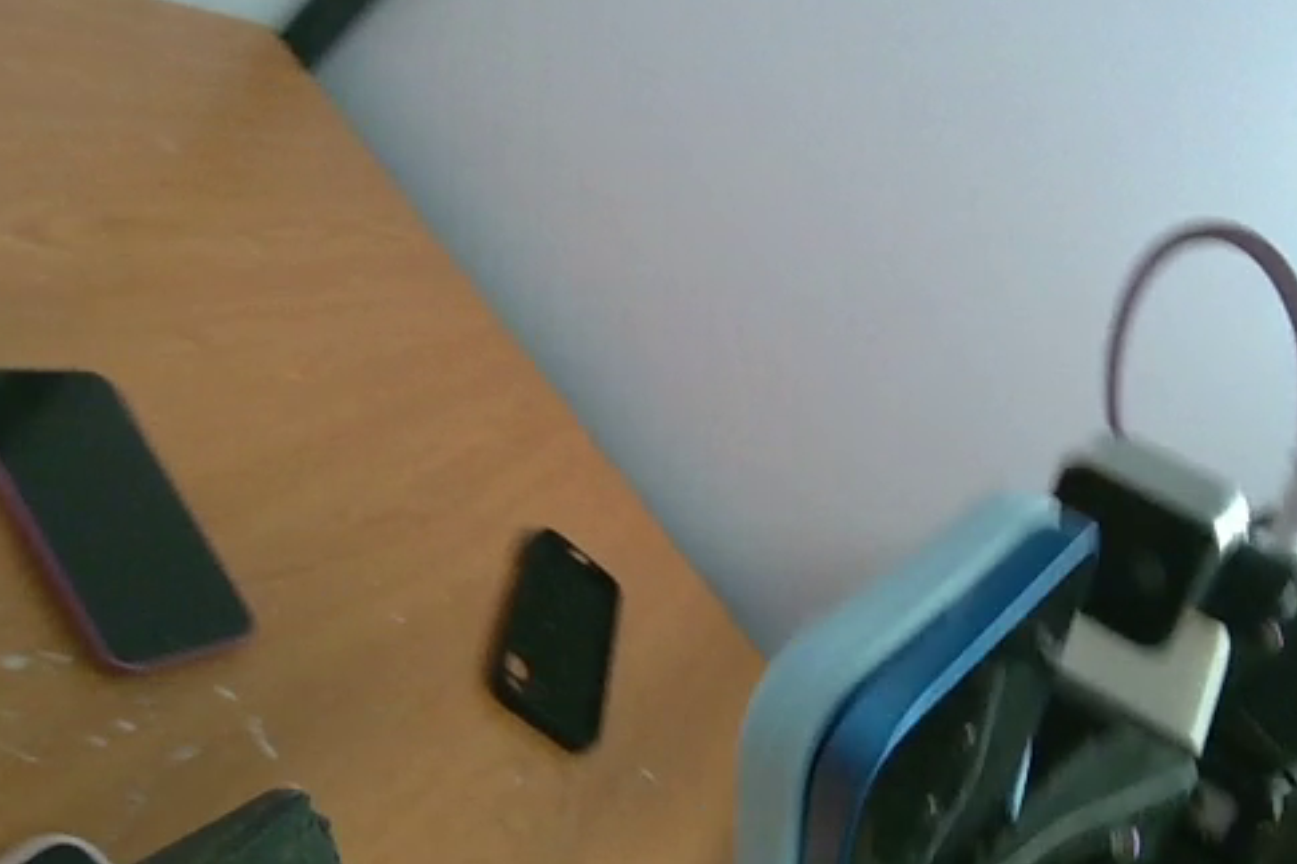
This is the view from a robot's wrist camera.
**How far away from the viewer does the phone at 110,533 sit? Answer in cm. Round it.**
The phone at 110,533 sits about 43 centimeters away.

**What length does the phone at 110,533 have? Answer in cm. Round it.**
My estimate is 15 centimeters.

